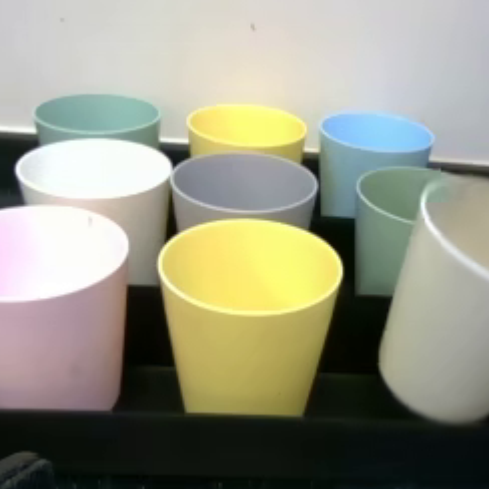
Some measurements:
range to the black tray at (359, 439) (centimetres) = 27.2
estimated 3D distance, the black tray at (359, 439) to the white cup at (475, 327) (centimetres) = 7.0
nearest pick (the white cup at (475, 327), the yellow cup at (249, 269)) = white cup
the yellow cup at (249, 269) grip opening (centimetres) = 6.5
